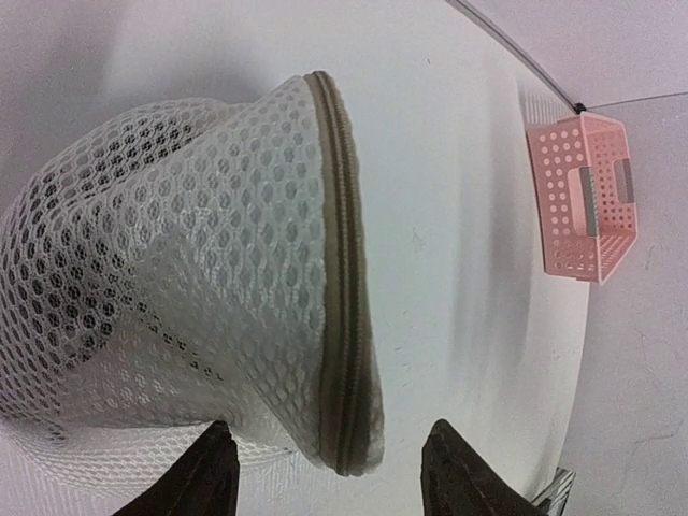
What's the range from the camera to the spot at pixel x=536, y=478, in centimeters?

Its depth is about 48.6 centimeters.

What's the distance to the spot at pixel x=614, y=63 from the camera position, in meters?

Roughly 0.416 meters.

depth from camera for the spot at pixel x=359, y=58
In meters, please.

Maybe 0.259 meters.

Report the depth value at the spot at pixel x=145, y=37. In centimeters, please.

The depth is 17.2 centimeters.

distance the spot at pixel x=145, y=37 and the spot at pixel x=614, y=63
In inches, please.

Just about 25.1 inches.

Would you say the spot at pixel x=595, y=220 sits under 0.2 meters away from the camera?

no

